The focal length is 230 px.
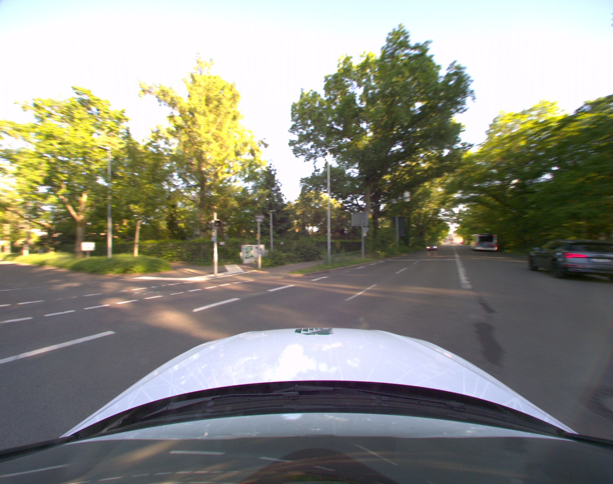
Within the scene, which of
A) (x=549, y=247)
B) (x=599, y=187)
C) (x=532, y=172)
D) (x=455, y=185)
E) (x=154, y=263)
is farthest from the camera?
(x=455, y=185)

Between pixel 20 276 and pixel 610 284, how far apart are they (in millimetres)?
28222

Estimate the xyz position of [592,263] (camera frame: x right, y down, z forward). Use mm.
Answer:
(10321, 836, 8415)

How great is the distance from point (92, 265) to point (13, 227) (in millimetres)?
49921

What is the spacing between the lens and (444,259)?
809 inches

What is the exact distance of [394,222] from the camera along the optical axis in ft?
121

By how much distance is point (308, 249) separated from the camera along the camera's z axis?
64.6 ft

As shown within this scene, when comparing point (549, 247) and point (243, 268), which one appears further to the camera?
point (243, 268)

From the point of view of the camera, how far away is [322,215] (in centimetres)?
4200

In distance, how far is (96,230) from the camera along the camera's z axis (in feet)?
111

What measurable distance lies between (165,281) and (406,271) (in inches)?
495

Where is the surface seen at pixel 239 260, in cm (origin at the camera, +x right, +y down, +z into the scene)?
(-573, 159, 1838)

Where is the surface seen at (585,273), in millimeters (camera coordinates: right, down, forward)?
(10165, 1207, 8492)

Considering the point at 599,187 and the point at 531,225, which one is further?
the point at 531,225

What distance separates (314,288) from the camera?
8.56m

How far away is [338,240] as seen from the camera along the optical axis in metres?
34.6

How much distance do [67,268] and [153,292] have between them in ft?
51.2

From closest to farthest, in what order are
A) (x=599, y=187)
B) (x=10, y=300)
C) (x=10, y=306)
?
1. (x=10, y=306)
2. (x=10, y=300)
3. (x=599, y=187)

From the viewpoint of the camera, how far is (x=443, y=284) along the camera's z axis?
8.45 m

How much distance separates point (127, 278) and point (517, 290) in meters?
17.4

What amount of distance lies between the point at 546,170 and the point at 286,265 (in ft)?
83.3

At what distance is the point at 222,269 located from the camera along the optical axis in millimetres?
15281

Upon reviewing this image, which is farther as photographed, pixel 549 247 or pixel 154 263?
pixel 154 263
